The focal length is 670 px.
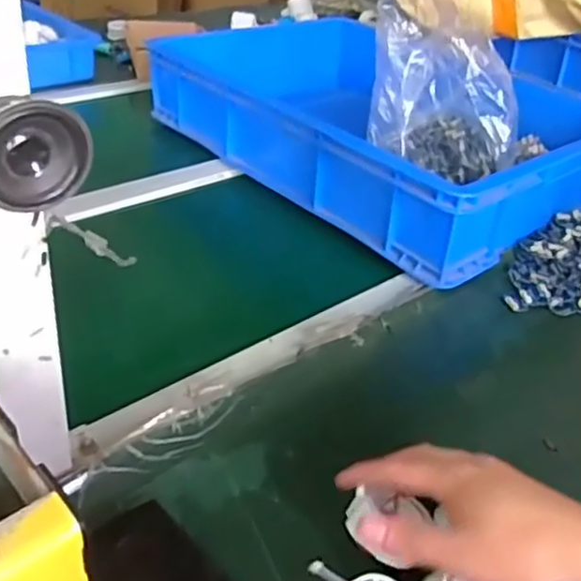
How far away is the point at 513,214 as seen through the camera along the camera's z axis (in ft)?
2.390

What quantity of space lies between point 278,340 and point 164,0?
7.340ft

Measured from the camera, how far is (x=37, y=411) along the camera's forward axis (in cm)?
42.9

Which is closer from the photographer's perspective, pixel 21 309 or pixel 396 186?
pixel 21 309

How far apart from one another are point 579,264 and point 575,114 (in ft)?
0.919

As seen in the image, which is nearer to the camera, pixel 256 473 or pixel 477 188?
pixel 256 473

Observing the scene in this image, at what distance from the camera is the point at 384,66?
0.794m

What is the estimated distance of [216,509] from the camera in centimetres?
47.2

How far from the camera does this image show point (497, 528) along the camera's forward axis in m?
0.365

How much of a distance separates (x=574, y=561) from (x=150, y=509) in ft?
0.840

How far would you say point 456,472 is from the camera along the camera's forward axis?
1.304ft

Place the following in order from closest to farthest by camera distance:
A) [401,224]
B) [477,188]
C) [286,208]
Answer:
[477,188] → [401,224] → [286,208]

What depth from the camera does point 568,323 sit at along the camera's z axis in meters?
0.674

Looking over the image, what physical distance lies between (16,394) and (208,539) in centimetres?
15.5

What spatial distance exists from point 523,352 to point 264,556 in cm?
33.1

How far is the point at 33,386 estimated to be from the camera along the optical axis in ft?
1.369

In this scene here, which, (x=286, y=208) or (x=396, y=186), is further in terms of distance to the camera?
(x=286, y=208)

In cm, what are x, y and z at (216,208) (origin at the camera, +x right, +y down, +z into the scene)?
(-10.5, -11.8, 94.7)

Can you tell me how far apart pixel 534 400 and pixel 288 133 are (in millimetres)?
403

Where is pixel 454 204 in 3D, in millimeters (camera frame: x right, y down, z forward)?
(158, -83, 630)

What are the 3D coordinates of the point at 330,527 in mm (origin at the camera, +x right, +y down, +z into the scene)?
(28, 160, 466)

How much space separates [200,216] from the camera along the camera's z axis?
3.160 ft

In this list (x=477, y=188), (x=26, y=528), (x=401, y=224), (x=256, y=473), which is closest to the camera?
(x=26, y=528)
